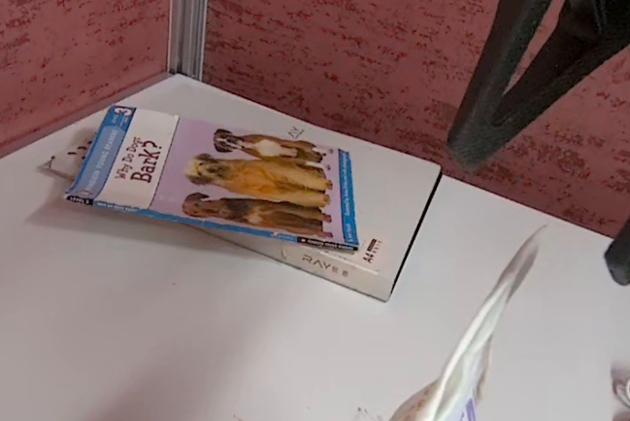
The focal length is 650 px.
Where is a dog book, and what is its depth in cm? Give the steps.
Position in the image: (166, 166)
Edges: (88, 151), (354, 201)
Apparent size = √((354 - 88)² + (201 - 151)²) = 271 px
True size ≈ 22.8 cm
Depth = focal length · true size / apparent size = 650 · 22.8 / 271 = 54.7 cm
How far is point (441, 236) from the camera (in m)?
0.594
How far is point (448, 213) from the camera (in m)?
0.630
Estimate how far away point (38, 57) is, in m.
0.636
